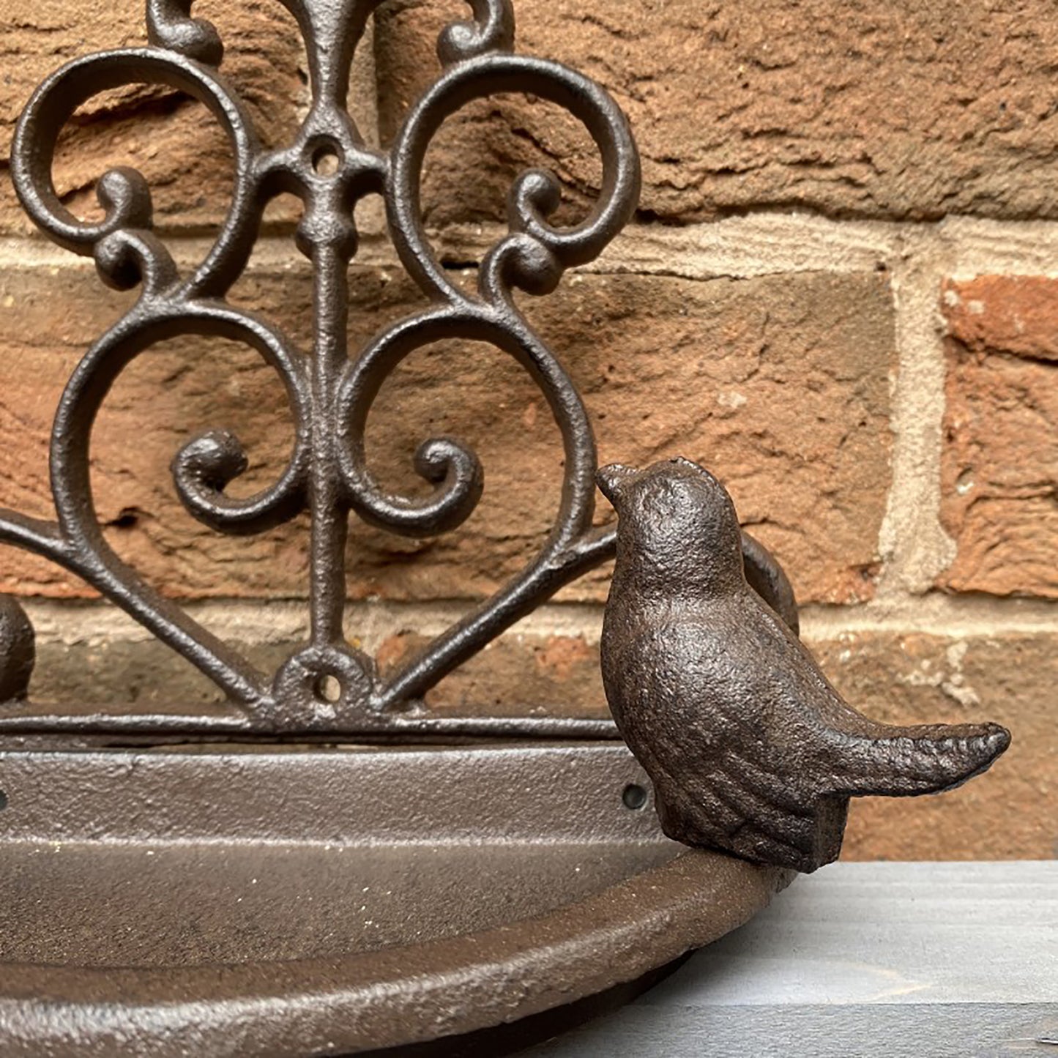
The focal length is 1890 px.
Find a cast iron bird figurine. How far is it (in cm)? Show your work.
Location: (741, 691)
Edges: (598, 475), (842, 831)
Span in the image = √((842 - 598)² + (831 - 475)²) = 432 px
Actual span ≈ 7.2 cm
Depth = focal length × actual span / span in the image = 1890 × 7.2 / 432 = 31.5 cm
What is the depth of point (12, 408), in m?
0.43
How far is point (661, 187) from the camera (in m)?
0.43
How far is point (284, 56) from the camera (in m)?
0.42
